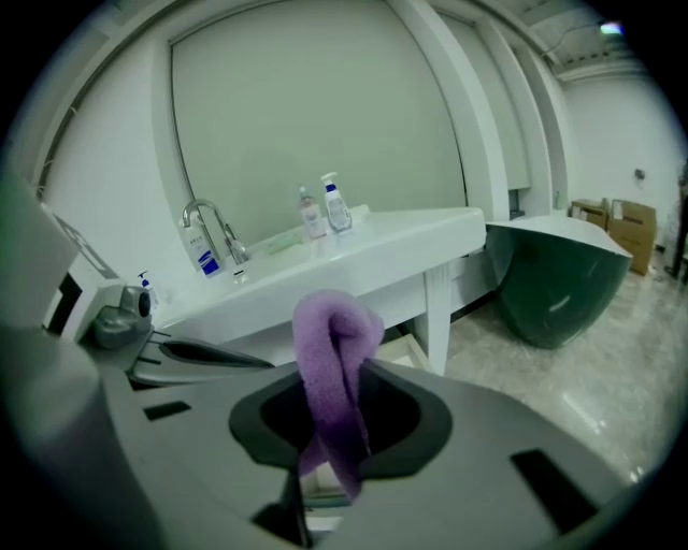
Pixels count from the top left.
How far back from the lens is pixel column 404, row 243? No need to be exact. About 6 inches from the camera.
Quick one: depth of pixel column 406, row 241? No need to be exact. Pixel column 406, row 241 sits about 6 inches away.
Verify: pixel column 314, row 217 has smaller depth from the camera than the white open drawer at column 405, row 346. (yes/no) No.
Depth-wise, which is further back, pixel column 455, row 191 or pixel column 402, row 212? That's pixel column 455, row 191.
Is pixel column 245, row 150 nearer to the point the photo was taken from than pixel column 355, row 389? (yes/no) No.
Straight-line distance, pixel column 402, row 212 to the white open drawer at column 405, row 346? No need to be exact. Around 12 inches, point to point.
